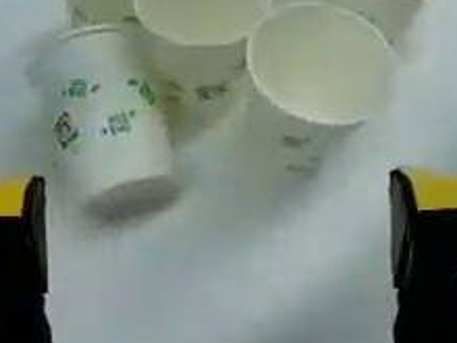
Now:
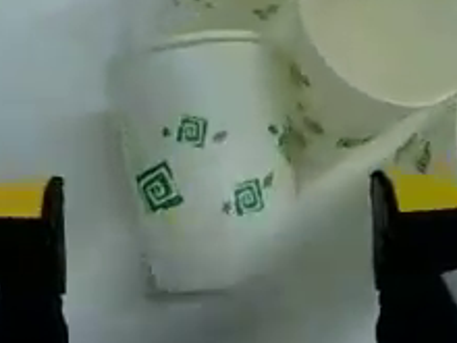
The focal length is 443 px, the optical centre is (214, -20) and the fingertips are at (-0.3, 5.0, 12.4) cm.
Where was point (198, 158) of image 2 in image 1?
[84, 106]
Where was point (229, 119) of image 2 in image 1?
[100, 77]
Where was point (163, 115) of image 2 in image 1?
[59, 84]
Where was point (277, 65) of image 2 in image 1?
[133, 44]
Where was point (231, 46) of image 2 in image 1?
[98, 35]
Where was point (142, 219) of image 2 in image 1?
[60, 155]
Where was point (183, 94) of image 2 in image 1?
[69, 68]
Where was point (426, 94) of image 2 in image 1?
[226, 37]
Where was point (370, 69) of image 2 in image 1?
[186, 29]
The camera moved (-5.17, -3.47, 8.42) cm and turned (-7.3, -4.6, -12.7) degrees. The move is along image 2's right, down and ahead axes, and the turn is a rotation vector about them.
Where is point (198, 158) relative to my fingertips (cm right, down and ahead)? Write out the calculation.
Same point in image 1: (84, 106)
Lens distortion: significant, but it mostly cancels in the depth
With the camera's turn undone = (84, 106) rotated by (7.3, 4.6, 12.7) degrees = (107, 19)
Disparity in y = 19 - 158 = -139 px
Pixels from centre = 19 - (-20) = 39 px
Depth = (focal length × move down - pixels from centre × move ahead) / disparity = (443 × (-3.47) - 39 × 8.42) / (-139) = (-1537.21 - 328.38) / (-139) = -1865.59 / (-139) = 13.4 cm
Right of the camera ≈ -0.5 cm
Down from the camera ≈ 5.8 cm
From the fingertips = (right, down, depth) - fingertips = (-0.5, 5.8, 13.4) - (-0.3, 5.0, 12.4) = (-0.2, 0.8, 1.0) cm
Would the fingertips close on that exact spot? maybe
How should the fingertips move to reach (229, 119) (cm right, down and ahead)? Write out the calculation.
Same point in image 1: (100, 77)
Lens distortion: small
With the camera's turn undone = (100, 77) rotated by (7.3, 4.6, 12.7) degrees = (127, -4)
Disparity in y = -4 - 119 = -123 px
Pixels from centre = -4 - (-20) = 16 px
Depth = (focal length × move down - pixels from centre × move ahead) / disparity = (443 × (-3.47) - 16 × 8.42) / (-123) = (-1537.21 - 134.72) / (-123) = -1671.93 / (-123) = 13.6 cm
Right of the camera ≈ 0.5 cm
Down from the camera ≈ 4.5 cm
From the fingertips = (right, down, depth) - fingertips = (0.5, 4.5, 13.6) - (-0.3, 5.0, 12.4) = (0.8, -0.5, 1.2) cm
Would the fingertips close on that exact spot? maybe
